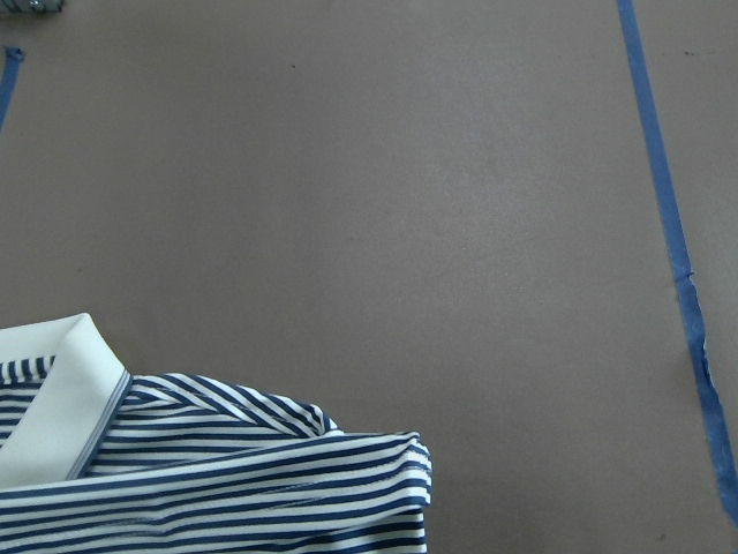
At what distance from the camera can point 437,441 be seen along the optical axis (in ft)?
0.844

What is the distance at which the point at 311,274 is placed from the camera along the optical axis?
0.290 meters

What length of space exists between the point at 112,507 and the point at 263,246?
5.69 inches

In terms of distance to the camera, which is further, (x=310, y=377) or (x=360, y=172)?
(x=360, y=172)

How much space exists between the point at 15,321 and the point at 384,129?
233 millimetres

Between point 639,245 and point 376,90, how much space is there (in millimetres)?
179

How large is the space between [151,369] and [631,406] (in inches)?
9.51

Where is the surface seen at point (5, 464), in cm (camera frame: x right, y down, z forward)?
(-17.6, 9.1, 25.6)

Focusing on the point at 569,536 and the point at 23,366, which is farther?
the point at 23,366

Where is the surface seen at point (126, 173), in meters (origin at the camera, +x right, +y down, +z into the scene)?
(-0.145, -0.060, 0.317)

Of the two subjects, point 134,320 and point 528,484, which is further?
point 134,320

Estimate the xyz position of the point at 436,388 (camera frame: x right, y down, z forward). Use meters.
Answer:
(0.033, 0.056, 0.266)

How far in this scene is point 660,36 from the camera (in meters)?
0.340

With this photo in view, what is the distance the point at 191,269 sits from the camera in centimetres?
29.4

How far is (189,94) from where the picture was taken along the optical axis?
13.25 inches

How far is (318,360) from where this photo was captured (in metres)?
0.273

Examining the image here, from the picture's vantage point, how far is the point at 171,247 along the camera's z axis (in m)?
0.299

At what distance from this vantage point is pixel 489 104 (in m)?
0.326

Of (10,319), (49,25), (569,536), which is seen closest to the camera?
(569,536)

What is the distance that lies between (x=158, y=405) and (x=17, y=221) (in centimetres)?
14.6

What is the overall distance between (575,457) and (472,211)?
13.7 centimetres

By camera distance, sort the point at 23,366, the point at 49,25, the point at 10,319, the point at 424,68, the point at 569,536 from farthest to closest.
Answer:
the point at 49,25 → the point at 424,68 → the point at 10,319 → the point at 23,366 → the point at 569,536

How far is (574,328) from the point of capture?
0.274 metres
